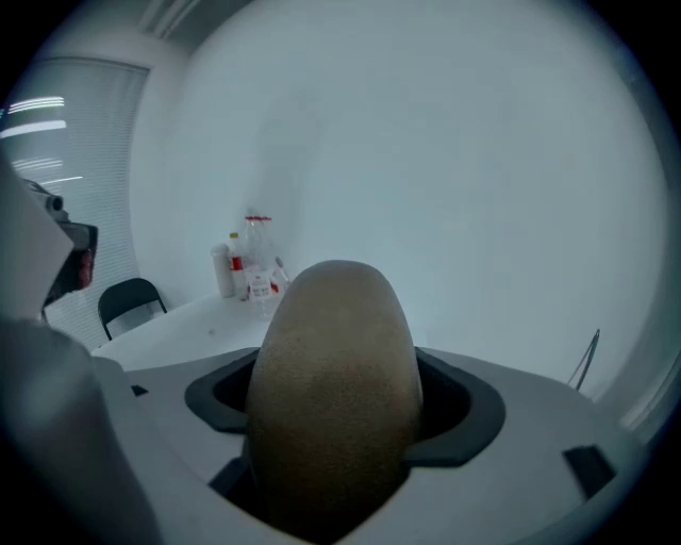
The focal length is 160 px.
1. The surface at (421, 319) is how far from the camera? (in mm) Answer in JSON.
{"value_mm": 391}
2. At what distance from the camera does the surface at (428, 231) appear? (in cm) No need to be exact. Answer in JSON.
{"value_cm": 33}
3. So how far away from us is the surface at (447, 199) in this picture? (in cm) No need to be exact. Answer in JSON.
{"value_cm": 30}
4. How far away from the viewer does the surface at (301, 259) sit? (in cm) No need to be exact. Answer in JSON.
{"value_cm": 46}
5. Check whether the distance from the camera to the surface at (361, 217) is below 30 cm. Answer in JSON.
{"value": false}
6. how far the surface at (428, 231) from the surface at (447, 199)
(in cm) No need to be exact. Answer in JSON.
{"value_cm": 8}
